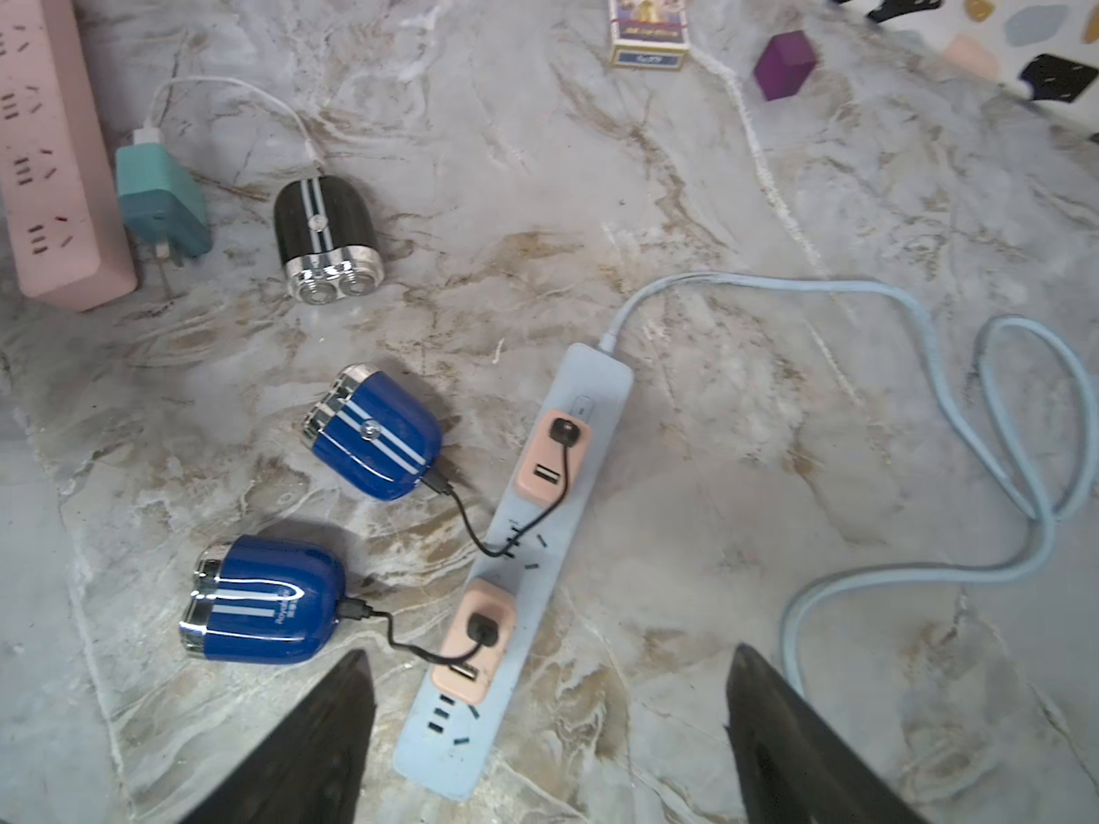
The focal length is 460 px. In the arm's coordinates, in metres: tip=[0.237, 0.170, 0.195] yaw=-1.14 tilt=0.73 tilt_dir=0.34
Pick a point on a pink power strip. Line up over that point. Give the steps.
Pink power strip: pixel (51, 158)
Spot straight below the gripper: (528, 592)
Error right in the picture ≈ -0.279 m
Error up in the picture ≈ 0.217 m
Picture right, in the arm's axes = (cos(yaw), sin(yaw)) = (cos(-1.14), sin(-1.14)) = (0.418, -0.909)
Picture up, in the arm's axes = (-sin(yaw), cos(yaw)) = (0.909, 0.418)
Move = error right * picture right + error up * picture up = -0.279 * (0.418, -0.909) + 0.217 * (0.909, 0.418) = (0.081, 0.344) m
New position = tip + move = (0.237, 0.170) + (0.081, 0.344) = (0.318, 0.514) m
Distance to move = sqrt(0.081^2 + 0.344^2) = 0.353 m
Lined up already (within 0.02 m)? 0.353 >= 0.02, so no
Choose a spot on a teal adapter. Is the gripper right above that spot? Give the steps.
Teal adapter: pixel (161, 198)
Spot straight below the gripper: (528, 592)
Error right in the picture ≈ -0.209 m
Error up in the picture ≈ 0.193 m
Picture right, in the arm's axes = (cos(yaw), sin(yaw)) = (cos(-1.14), sin(-1.14)) = (0.418, -0.909)
Picture up, in the arm's axes = (-sin(yaw), cos(yaw)) = (0.909, 0.418)
Move = error right * picture right + error up * picture up = -0.209 * (0.418, -0.909) + 0.193 * (0.909, 0.418) = (0.088, 0.271) m
New position = tip + move = (0.237, 0.170) + (0.088, 0.271) = (0.325, 0.441) m
Distance to move = sqrt(0.088^2 + 0.271^2) = 0.285 m
Lined up (within 0.02 m)? 0.285 >= 0.02, so no
